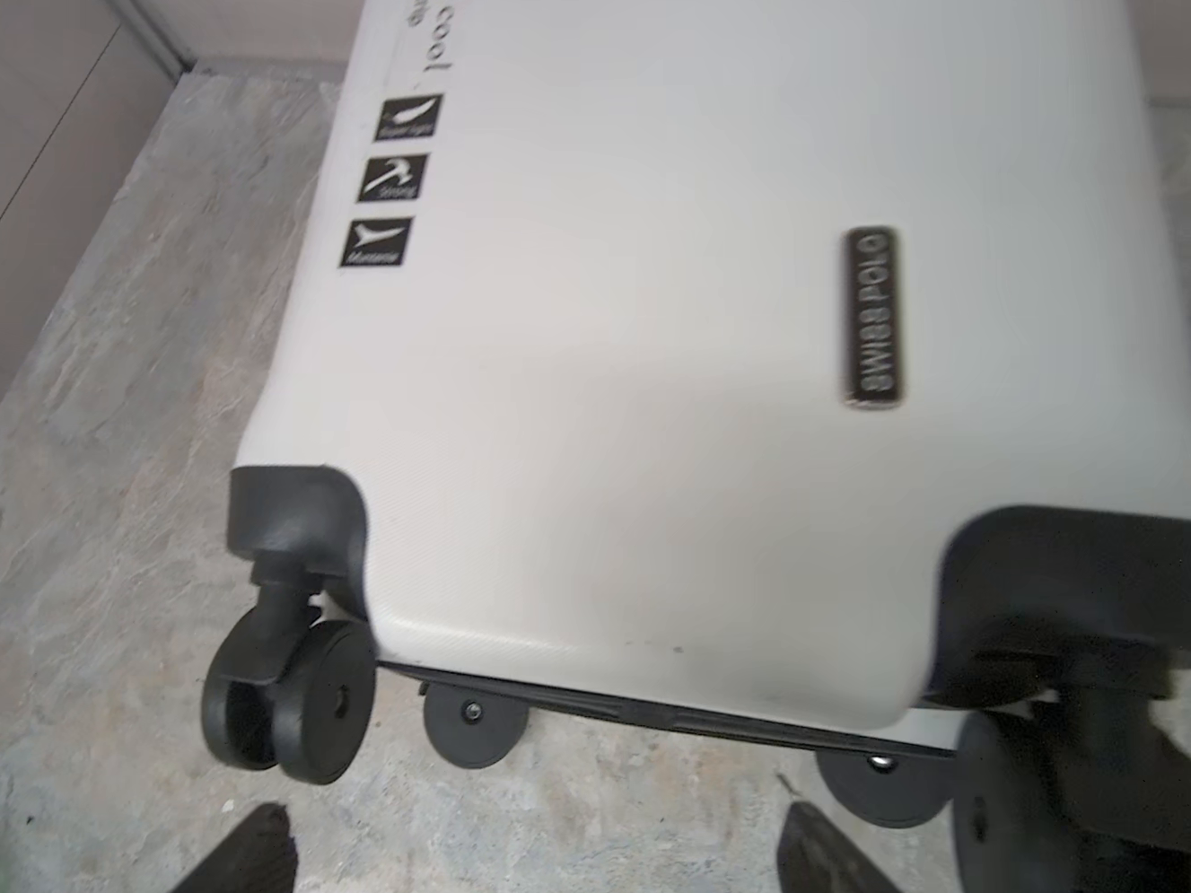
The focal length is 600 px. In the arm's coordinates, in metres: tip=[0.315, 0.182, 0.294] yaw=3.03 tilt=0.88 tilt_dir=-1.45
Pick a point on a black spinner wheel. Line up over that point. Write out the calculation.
Black spinner wheel: pixel (476, 723)
Where the gripper would land: (647, 774)
Gap right in the image ≈ -0.090 m
Gap up in the image ≈ 0.026 m
Image right, in the arm's axes = (cos(yaw), sin(yaw)) = (cos(3.03), sin(3.03)) = (-0.994, 0.111)
Image up, in the arm's axes = (-sin(yaw), cos(yaw)) = (-0.111, -0.994)
Move = gap right · image right + gap up · image up = -0.090 · (-0.994, 0.111) + 0.026 · (-0.111, -0.994) = (0.087, -0.036) m
Target = tip + move = (0.315, 0.182) + (0.087, -0.036) = (0.402, 0.146) m
Length of the move = √(0.087² + (-0.036)²) = 0.094 m
Already lined up (within 0.02 m)? 0.094 ≥ 0.02, so no
